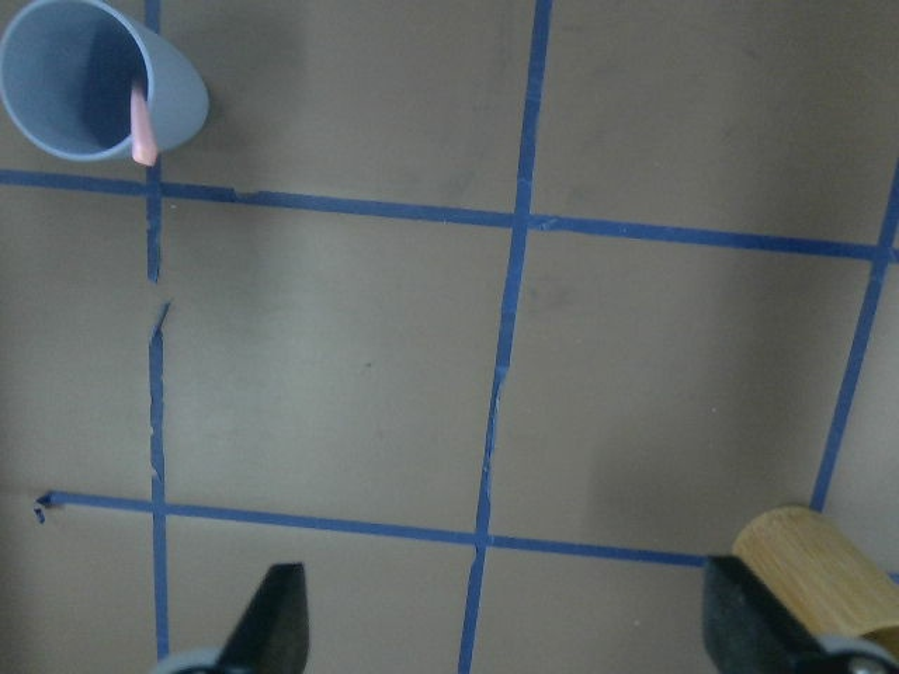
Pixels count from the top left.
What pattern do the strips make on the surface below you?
A grid

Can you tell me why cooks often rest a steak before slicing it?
Resting a steak helps it keep more of its juices when it is cut.

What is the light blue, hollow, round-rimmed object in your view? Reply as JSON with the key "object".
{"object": "cup"}

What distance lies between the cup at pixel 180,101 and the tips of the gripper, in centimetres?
32.2 centimeters.

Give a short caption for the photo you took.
Gripper above a taped tabletop

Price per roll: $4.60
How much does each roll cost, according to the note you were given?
Each roll costs $4.60.

